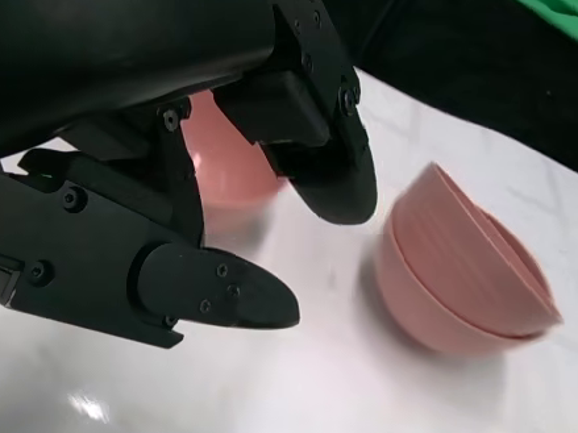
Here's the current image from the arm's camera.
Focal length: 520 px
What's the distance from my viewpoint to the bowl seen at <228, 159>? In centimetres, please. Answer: 33.1 centimetres
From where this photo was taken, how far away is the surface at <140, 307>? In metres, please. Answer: 0.103 metres
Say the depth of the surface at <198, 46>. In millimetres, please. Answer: 75 millimetres
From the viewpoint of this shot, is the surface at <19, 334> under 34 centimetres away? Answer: yes
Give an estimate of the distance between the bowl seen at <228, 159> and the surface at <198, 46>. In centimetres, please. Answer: 25.7 centimetres
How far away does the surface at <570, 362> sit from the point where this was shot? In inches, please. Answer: 15.5 inches
